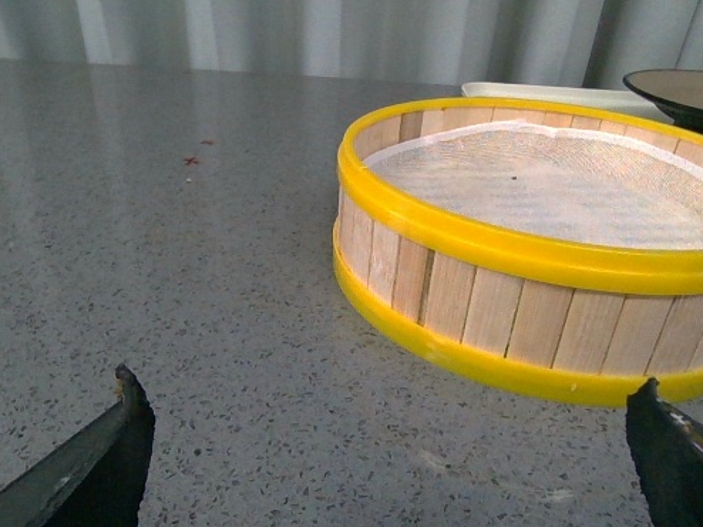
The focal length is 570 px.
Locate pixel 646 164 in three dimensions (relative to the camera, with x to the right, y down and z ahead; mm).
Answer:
(181, -60, 356)

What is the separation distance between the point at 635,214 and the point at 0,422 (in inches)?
12.68

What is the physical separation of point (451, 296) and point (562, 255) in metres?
0.045

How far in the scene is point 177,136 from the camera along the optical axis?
49.2cm

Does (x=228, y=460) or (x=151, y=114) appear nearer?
(x=228, y=460)

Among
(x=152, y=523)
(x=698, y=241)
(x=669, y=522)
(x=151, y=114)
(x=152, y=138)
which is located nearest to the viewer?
(x=669, y=522)

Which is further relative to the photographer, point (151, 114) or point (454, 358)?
point (151, 114)

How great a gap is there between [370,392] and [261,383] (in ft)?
0.142

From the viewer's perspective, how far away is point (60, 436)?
19.0 cm

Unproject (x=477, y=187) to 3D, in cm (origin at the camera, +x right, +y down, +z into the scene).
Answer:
(7.5, -4.5, 34.3)

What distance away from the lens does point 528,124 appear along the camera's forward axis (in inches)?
15.20

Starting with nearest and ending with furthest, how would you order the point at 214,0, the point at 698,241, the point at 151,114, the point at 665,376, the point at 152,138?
the point at 665,376 → the point at 698,241 → the point at 152,138 → the point at 151,114 → the point at 214,0

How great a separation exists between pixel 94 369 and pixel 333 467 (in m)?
0.106

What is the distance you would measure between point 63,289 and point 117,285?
0.082ft

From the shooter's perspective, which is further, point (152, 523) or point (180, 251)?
point (180, 251)

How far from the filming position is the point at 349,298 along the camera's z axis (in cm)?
27.3

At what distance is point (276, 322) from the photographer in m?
0.258

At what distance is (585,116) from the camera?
37.5 cm

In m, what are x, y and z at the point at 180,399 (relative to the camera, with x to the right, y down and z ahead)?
(-0.065, 0.051, 0.210)

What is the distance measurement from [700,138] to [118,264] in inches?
13.15

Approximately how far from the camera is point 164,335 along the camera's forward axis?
244mm

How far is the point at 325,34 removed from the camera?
71.6 cm

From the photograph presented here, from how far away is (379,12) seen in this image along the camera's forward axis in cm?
72.6
